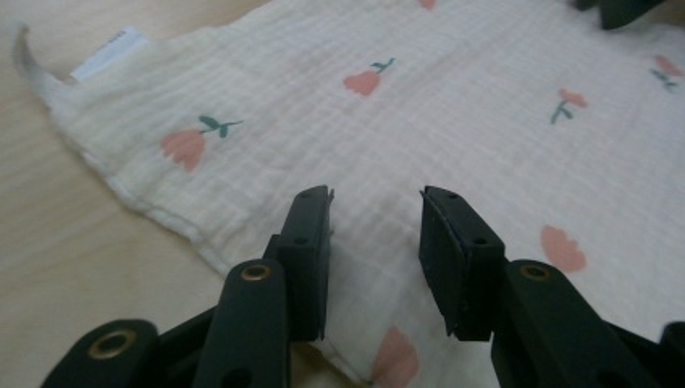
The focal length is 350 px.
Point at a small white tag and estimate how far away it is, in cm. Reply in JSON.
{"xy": [130, 39], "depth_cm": 14.9}
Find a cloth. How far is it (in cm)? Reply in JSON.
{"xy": [377, 99], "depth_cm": 15.2}
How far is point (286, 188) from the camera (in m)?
0.123
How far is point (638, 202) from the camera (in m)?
0.142
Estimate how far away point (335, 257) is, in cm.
11.2
